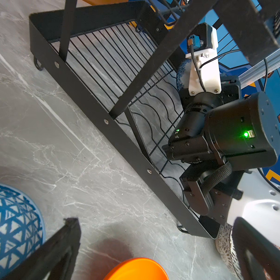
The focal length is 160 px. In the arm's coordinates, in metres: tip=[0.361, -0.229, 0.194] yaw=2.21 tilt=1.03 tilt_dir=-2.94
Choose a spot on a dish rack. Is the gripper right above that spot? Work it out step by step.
Dish rack: pixel (81, 93)
Going straight down, the gripper lands at: (84, 219)
Gap right in the picture: about -0.042 m
Gap up in the picture: about 0.162 m
Picture right, in the arm's axes = (cos(yaw), sin(yaw)) = (cos(2.21), sin(2.21)) = (-0.597, 0.803)
Picture up, in the arm's axes = (-sin(yaw), cos(yaw)) = (-0.803, -0.597)
Move = gap right * picture right + gap up * picture up = -0.042 * (-0.597, 0.803) + 0.162 * (-0.803, -0.597) = (-0.105, -0.130) m
Target = tip + move = (0.361, -0.229) + (-0.105, -0.130) = (0.256, -0.359) m
Distance to move = sqrt((-0.105)^2 + (-0.130)^2) = 0.167 m
Lined up (within 0.02 m)? 0.167 >= 0.02, so no
